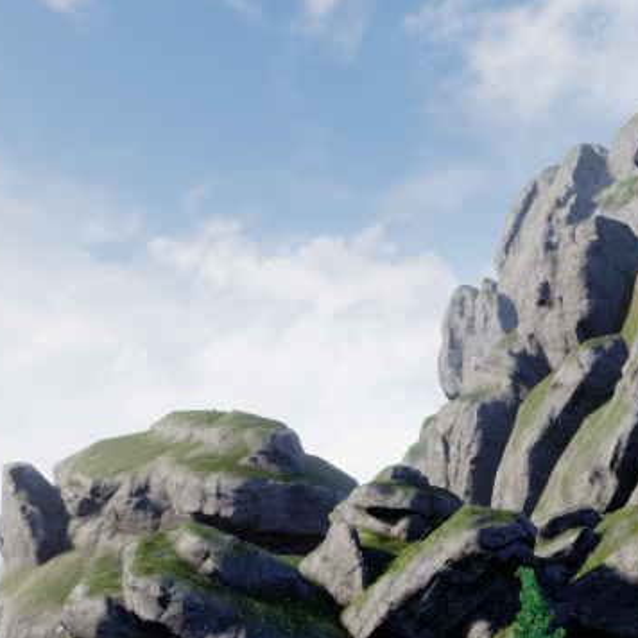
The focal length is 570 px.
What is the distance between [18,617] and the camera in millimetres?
59803

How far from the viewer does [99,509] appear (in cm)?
6870

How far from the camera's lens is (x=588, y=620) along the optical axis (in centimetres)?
3459

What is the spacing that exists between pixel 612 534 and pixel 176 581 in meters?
27.5

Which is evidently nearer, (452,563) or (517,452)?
(452,563)

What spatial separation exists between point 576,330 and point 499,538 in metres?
49.6

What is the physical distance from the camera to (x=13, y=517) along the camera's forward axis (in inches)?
2765

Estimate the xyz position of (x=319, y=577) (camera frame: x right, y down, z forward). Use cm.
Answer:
(42, 1706, 4176)

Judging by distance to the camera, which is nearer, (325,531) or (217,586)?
(217,586)

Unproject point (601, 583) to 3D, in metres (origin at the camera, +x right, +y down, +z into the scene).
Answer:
(16.85, 15.30, 34.69)

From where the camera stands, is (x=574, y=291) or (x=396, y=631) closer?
(x=396, y=631)

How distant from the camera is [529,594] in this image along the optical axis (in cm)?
2670

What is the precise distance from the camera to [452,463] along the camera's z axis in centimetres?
7557

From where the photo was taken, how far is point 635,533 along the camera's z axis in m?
36.7

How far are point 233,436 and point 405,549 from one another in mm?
33134

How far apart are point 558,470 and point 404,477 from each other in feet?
85.4

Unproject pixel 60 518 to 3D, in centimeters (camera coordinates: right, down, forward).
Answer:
(-2908, 2208, 7324)

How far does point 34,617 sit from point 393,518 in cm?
3654

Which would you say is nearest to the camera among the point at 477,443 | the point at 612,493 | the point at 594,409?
the point at 612,493

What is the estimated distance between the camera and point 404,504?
43.7 metres

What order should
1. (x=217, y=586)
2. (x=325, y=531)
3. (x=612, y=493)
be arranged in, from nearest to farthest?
(x=217, y=586)
(x=612, y=493)
(x=325, y=531)

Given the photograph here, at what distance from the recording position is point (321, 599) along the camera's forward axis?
128 ft

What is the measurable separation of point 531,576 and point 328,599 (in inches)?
660
